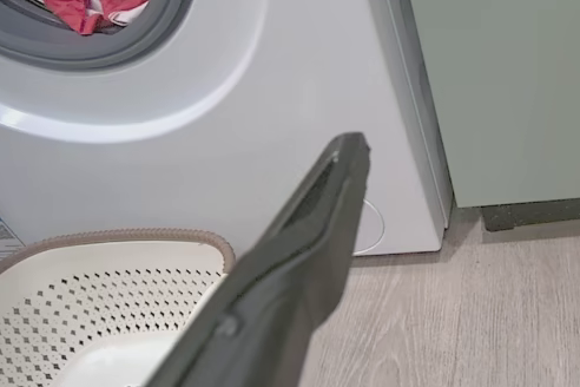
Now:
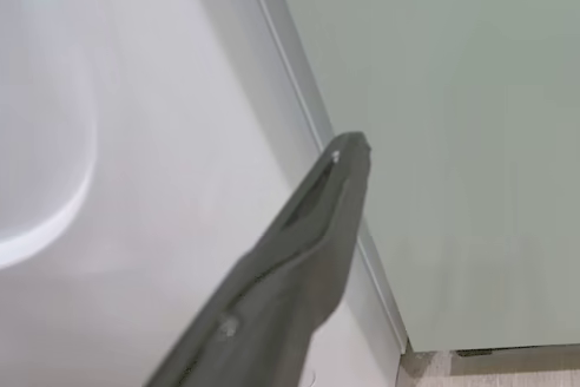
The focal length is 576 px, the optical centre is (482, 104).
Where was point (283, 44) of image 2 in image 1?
out of view
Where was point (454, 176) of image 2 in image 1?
[489, 48]
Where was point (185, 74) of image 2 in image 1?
out of view
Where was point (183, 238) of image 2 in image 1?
[307, 98]
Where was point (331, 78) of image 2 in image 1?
out of view
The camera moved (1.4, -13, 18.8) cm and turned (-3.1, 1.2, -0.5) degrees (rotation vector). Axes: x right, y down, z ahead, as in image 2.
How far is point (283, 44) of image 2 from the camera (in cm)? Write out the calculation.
Match in image 1: out of view, so can't triangulate
Estimated depth: about 31.3 cm
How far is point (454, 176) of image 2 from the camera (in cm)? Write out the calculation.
Match in image 1: (489, 48)
Lens distortion: small
Corrected for the turn = (489, 48) rotated by (3.1, -1.2, 0.5) degrees = (478, 16)
Disparity in y = 16 - 176 = -160 px
Pixels from centre = 16 - 104 = -88 px
Depth = (focal length * move down - pixels from centre * move ahead) / disparity = (576 * (-13) - (-88) * 18.8) / (-160) = (-7488 - (-1654.4)) / (-160) = -5833.6 / (-160) = 36.5 cm
